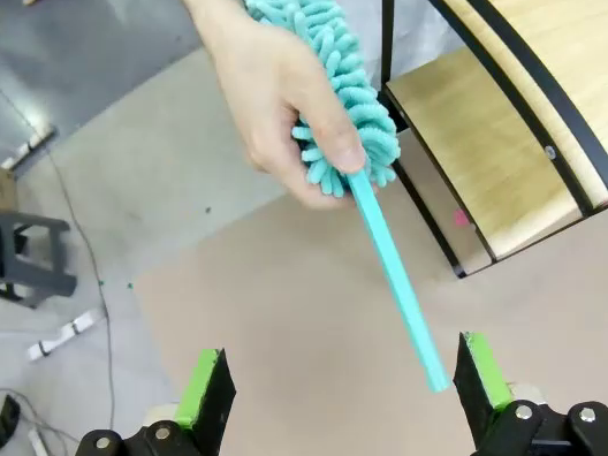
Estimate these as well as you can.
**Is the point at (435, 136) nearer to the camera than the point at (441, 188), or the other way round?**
the point at (435, 136)

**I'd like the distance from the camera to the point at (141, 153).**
1.66 meters

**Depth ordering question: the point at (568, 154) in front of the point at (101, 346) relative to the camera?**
yes

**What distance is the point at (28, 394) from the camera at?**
1.50 meters

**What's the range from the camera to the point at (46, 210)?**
1.69 meters

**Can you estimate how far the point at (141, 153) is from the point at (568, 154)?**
1.72 meters

